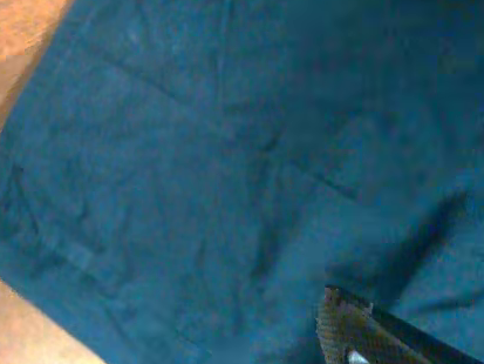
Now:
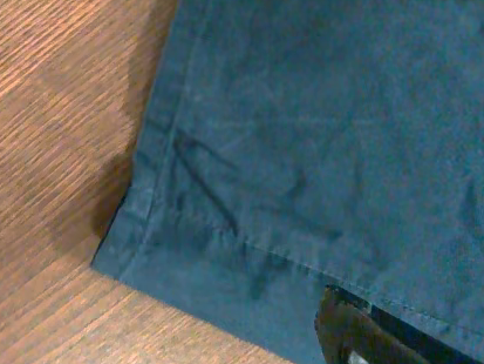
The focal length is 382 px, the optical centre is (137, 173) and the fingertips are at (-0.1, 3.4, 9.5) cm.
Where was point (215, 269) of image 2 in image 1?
[14, 251]
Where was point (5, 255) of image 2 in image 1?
out of view
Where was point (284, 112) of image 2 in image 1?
[85, 162]
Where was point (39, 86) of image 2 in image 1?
out of view
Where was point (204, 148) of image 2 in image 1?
[27, 175]
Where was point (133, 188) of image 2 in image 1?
out of view
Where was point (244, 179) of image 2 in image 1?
[49, 200]
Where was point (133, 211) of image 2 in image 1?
out of view
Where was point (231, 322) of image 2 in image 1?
[17, 287]
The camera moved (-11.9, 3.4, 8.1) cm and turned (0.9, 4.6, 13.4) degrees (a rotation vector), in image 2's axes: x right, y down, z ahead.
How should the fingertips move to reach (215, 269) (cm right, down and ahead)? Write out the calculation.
Same point in image 1: (14, 251)
Lens distortion: small
Corrected for the turn = (14, 251) rotated by (-0.9, -4.6, -13.4) degrees = (2, 290)
Disparity in x = 2 - 215 = -213 px
Pixels from centre = 2 - 137 = -135 px
Depth = (focal length * move right - pixels from centre * move ahead) / disparity = (382 * (-11.9) - (-135) * 8.1) / (-213) = (-4545.8 - (-1093.5)) / (-213) = -3452.3 / (-213) = 16.2 cm
Right of the camera = (x - centre x) * depth / focal length = (215 - 137) * 16.2 / 382 = 3.3 cm
Down from the camera = (y - centre y) * depth / focal length = (269 - 173) * 16.2 / 382 = 4.1 cm
Offset = (right, down, depth) - fingertips = (3.3, 4.1, 16.2) - (-0.1, 3.4, 9.5) = (3.4, 0.7, 6.7) cm
Is that point where the fingertips would close? no
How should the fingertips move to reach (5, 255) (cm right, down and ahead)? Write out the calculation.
Same point in image 1: out of view, so can't triangulate
Depth by eye ≈ 16.9 cm
Right of the camera = (x - centre x) * depth / focal length = (5 - 137) * 16.9 / 382 = -5.8 cm
Down from the camera = (y - centre y) * depth / focal length = (255 - 173) * 16.9 / 382 = 3.6 cm
Offset = (right, down, depth) - fingertips = (-5.8, 3.6, 16.9) - (-0.1, 3.4, 9.5) = (-5.7, 0.2, 7.4) cm
Is that point where the fingertips would close? no
